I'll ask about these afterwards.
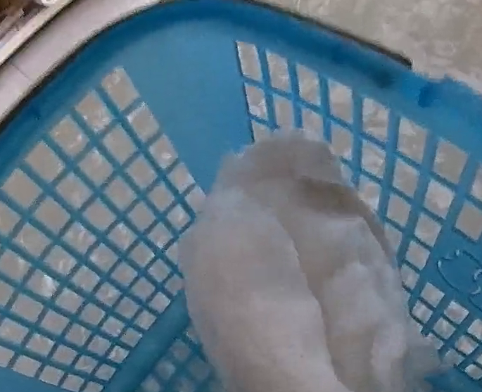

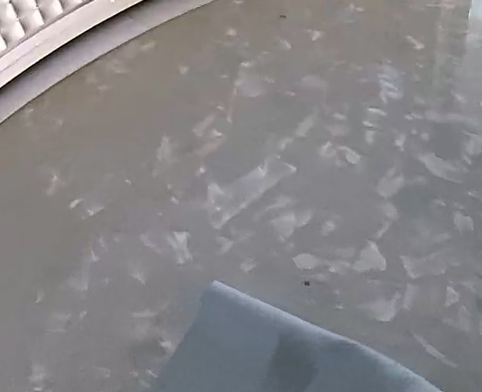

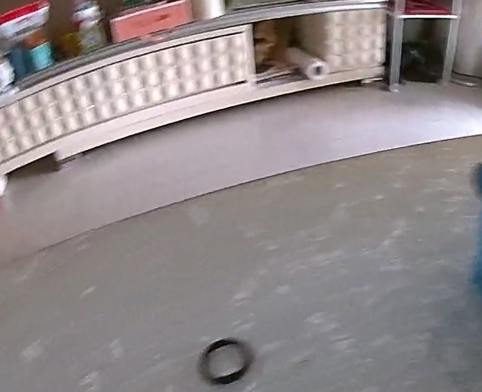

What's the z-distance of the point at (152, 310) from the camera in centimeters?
~42.5cm
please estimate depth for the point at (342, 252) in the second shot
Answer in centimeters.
~14.4cm
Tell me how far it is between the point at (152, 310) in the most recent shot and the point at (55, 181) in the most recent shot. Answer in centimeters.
~125.4cm
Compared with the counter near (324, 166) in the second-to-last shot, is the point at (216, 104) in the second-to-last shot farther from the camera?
Yes
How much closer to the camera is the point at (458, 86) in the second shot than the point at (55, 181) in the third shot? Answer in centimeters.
131.6cm
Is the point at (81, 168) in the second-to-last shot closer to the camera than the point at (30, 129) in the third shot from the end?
No
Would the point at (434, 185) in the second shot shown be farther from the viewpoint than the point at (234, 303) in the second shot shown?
Yes
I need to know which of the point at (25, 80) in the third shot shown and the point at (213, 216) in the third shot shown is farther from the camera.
The point at (25, 80) in the third shot shown
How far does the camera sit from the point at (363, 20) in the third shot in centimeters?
~161.2cm
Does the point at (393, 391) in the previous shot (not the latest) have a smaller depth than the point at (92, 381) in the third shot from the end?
Yes
